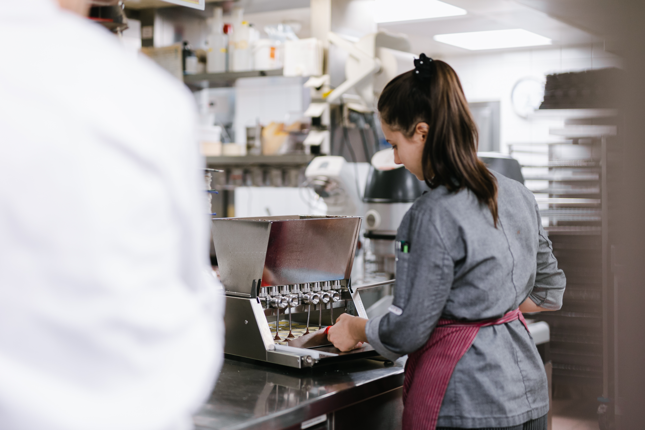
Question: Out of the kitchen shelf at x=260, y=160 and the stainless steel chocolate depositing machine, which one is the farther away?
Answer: the kitchen shelf

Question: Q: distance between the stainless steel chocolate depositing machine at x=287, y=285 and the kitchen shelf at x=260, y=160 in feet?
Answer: 6.6 ft

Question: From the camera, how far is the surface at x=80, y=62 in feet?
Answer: 5.7 ft

